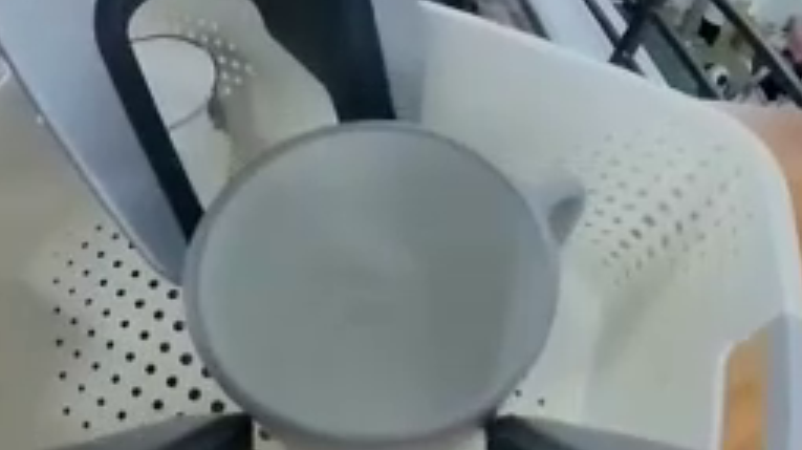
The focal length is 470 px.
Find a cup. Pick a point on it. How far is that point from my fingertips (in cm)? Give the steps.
Where the fingertips would meet: at (333, 404), depth ≈ 10.7 cm
Cup: at (369, 281), depth ≈ 9.7 cm
Ahead = object depth - fingertip depth = 9.7 - 10.7 = -1.0 cm
Right of the fingertips ≈ 0.8 cm
Down from the fingertips ≈ -3.2 cm
Straight-line distance = √(ahead² + right² + down²) = √((-1.0)² + 0.8² + (-3.2)²) = 3.4 cm
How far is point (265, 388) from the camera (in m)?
0.086
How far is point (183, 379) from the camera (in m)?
0.230
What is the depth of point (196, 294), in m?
0.096
